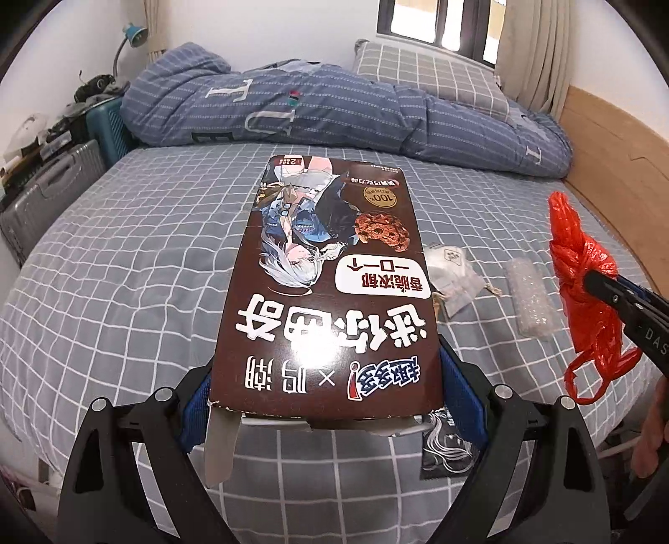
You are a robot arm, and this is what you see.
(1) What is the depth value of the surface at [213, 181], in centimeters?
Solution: 51.2 centimeters
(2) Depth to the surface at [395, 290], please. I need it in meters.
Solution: 0.108 meters
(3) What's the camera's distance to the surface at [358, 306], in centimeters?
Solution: 10.2 centimeters
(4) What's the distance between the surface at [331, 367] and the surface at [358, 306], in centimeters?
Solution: 2.7 centimeters
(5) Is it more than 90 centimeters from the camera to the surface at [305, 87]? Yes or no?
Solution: no
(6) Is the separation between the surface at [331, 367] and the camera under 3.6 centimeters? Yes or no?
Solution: no
